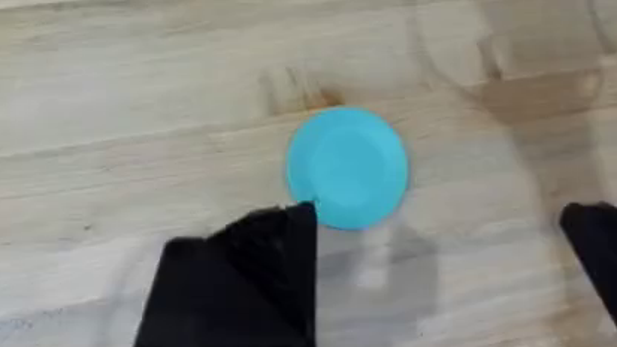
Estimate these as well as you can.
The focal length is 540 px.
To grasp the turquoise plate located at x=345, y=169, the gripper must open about 11.6 centimetres.
